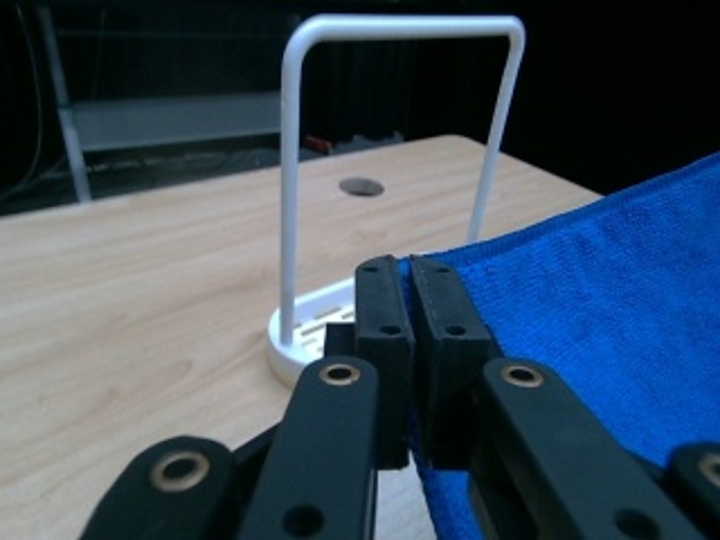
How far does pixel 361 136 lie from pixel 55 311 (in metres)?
2.452

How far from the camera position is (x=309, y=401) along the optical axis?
6.5 centimetres

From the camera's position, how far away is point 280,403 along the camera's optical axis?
10.86 inches

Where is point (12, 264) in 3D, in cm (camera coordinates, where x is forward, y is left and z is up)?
(35.3, 25.6, 0.4)

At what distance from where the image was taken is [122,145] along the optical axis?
1.566 meters

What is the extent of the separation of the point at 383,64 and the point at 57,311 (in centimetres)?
244.0

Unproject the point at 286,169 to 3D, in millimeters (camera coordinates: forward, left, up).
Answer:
(223, 33, 46)

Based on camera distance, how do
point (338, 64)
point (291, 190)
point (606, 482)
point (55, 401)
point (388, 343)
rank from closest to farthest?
point (606, 482), point (388, 343), point (291, 190), point (55, 401), point (338, 64)

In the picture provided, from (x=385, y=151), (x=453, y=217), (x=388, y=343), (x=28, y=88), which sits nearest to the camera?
(x=388, y=343)

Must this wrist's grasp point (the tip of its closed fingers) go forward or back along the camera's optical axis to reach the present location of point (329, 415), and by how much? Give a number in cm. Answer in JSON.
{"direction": "back", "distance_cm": 5.1}

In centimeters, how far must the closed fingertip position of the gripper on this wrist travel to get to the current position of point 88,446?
20.7

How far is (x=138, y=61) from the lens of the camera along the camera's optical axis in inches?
70.07

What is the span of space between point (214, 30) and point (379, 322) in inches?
82.31

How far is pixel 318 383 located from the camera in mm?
69

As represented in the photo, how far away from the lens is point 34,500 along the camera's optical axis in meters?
0.215

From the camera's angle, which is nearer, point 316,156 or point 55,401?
point 55,401

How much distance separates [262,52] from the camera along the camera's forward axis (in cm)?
201.7

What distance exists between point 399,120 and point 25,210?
1.865 m

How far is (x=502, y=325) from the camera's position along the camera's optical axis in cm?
14.2

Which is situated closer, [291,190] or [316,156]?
[291,190]

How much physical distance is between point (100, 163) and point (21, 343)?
6.271ft

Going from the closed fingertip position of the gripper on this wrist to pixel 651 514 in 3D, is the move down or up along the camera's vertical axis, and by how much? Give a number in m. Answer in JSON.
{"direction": "down", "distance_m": 0.018}

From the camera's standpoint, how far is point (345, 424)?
0.201 feet

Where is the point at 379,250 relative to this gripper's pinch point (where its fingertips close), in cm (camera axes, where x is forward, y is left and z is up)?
(31.1, -0.8, 2.4)

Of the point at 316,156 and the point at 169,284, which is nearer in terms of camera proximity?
the point at 169,284

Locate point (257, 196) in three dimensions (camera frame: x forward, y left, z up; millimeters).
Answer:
(487, 103, 73)

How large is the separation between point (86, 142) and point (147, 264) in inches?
53.77
